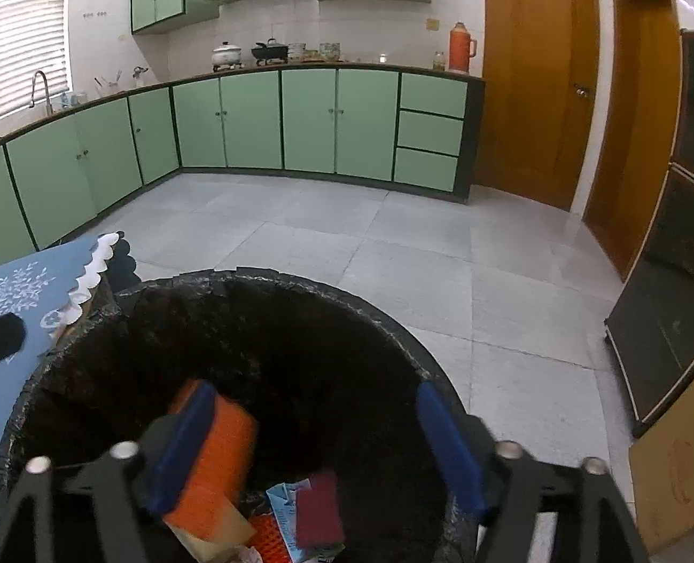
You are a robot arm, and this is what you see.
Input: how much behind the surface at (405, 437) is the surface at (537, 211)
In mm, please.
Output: 1707 millimetres
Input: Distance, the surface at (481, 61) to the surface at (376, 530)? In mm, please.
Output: 2428 millimetres
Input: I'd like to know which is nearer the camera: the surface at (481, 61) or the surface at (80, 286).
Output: the surface at (80, 286)
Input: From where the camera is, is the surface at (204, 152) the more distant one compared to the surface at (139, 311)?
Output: yes
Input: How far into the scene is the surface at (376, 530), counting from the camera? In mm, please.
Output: 206 millimetres
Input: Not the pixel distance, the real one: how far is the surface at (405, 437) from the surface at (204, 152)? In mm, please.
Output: 2438 millimetres
